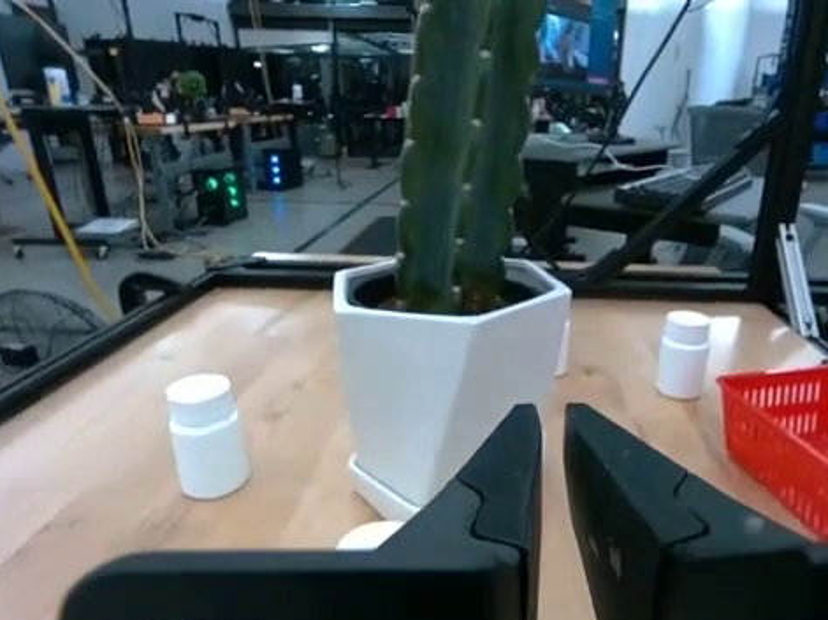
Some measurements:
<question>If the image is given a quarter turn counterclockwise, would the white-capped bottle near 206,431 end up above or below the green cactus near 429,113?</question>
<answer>below</answer>
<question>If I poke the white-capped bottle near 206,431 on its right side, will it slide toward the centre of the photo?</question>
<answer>no</answer>
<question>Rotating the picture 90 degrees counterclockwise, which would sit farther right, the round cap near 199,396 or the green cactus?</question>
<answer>the round cap</answer>
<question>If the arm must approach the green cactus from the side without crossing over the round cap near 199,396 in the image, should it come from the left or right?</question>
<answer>right</answer>
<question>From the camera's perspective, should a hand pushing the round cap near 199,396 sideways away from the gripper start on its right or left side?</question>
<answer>right</answer>
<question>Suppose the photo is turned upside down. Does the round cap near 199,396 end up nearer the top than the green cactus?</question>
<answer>yes</answer>
